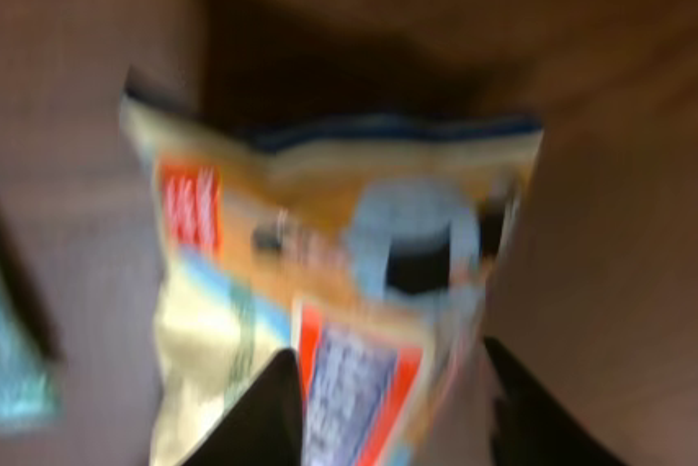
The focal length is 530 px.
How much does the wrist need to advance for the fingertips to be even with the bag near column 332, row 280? 41 millimeters.
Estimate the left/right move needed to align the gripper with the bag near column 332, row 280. Left by 11 millimeters.
